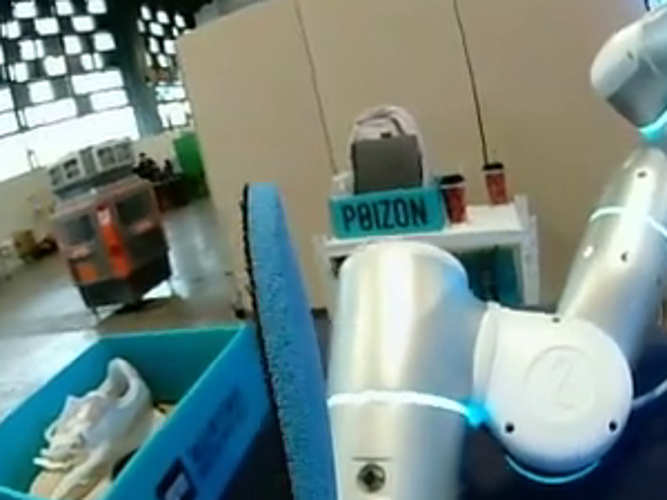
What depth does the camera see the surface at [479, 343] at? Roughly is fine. The camera is 28 centimetres from the surface at [479, 343].
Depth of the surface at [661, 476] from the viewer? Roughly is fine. Around 38 centimetres.
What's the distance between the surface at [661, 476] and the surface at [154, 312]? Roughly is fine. They're about 373 centimetres apart.
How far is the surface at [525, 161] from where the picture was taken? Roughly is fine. Looks like 182 centimetres.
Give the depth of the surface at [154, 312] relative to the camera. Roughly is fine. Depth: 363 centimetres.
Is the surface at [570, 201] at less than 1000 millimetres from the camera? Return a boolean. false
